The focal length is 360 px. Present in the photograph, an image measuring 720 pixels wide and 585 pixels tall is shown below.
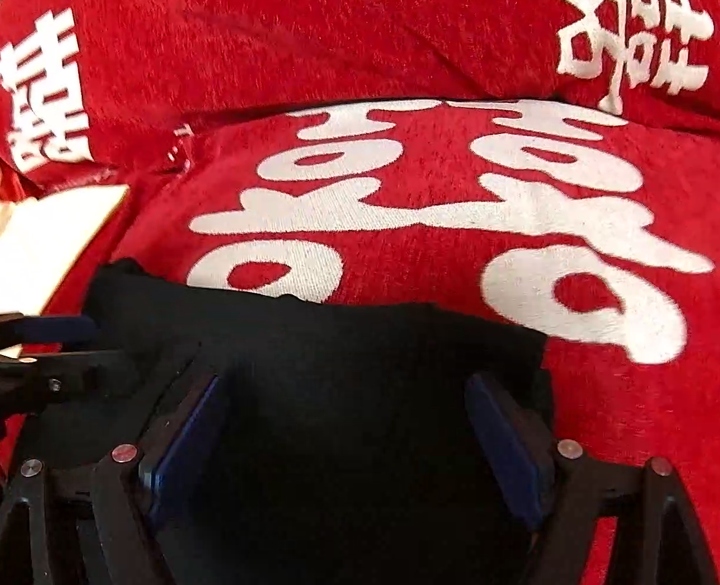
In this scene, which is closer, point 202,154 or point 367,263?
point 367,263

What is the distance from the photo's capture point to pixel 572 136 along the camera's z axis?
255 millimetres

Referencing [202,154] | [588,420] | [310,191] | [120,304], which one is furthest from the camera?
[202,154]

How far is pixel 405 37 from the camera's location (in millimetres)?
274

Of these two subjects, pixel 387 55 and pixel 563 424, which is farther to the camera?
pixel 387 55

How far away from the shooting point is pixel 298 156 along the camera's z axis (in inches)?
12.74

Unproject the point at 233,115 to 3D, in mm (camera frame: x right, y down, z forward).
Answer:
(-152, -215, 385)

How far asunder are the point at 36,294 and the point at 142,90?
0.309 metres

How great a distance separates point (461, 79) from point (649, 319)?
28.0 centimetres

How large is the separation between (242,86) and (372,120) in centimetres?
15.8

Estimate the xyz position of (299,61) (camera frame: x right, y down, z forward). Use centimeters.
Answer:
(-6.0, -23.7, 31.4)

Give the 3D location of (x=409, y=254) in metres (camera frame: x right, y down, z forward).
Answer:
(0.028, -0.022, 0.208)

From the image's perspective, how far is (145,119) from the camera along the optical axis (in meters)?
0.405

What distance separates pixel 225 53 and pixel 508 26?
0.298 metres

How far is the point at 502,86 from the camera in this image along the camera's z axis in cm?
29.8

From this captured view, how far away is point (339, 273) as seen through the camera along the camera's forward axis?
0.212m

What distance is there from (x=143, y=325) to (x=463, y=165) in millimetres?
244

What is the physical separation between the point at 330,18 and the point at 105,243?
362 mm

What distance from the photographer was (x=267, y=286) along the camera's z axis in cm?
22.1

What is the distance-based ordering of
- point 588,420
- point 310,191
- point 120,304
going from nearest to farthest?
point 588,420, point 120,304, point 310,191

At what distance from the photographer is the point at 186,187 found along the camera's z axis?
352 millimetres

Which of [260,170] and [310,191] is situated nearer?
[310,191]

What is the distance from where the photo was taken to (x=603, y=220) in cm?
18.7
